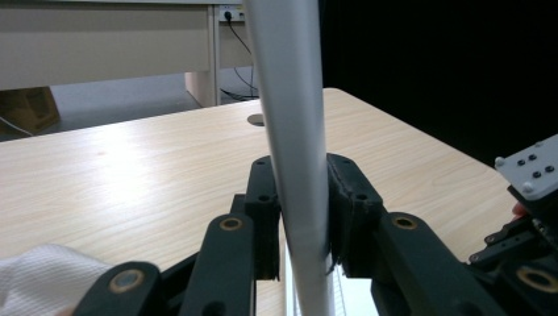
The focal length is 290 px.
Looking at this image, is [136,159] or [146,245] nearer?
[146,245]

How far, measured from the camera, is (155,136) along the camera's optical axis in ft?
1.446

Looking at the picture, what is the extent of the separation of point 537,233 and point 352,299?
148mm

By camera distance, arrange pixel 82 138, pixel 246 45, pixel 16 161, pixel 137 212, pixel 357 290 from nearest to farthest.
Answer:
pixel 357 290 < pixel 137 212 < pixel 16 161 < pixel 82 138 < pixel 246 45

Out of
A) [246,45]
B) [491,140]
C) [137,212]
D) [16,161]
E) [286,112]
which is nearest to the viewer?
[286,112]

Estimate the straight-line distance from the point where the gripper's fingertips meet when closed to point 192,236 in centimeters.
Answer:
21.1

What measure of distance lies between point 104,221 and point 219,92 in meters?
1.578

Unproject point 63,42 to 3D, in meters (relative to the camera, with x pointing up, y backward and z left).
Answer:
(0.520, -1.274, 0.967)

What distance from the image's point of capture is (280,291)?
247mm

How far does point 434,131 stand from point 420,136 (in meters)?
0.767

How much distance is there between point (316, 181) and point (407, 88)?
1.303 meters

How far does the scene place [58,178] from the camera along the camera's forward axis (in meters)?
0.342

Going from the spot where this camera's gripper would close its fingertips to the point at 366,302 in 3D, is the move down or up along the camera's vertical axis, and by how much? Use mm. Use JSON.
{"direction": "down", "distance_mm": 117}

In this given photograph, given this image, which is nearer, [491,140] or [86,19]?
[491,140]

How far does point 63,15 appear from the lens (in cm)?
122.0

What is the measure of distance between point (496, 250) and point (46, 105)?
6.671ft

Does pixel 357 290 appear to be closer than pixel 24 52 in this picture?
Yes

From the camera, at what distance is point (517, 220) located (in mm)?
225

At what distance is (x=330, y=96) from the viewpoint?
25.21 inches

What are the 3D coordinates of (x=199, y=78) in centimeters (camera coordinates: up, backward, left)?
(53.3, -190.4, 52.9)

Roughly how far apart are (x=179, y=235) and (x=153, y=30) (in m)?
1.438

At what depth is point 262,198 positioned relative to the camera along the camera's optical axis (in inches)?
3.15

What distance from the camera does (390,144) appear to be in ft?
1.582

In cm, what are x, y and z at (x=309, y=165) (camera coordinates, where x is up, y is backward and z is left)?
(-0.2, -6.9, -0.7)

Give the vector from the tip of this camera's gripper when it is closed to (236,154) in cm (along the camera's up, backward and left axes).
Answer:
(1.3, -30.2, 7.1)

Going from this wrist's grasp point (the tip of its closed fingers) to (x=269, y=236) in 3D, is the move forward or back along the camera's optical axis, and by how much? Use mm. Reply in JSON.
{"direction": "back", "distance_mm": 35}

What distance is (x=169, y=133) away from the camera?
44.9 cm
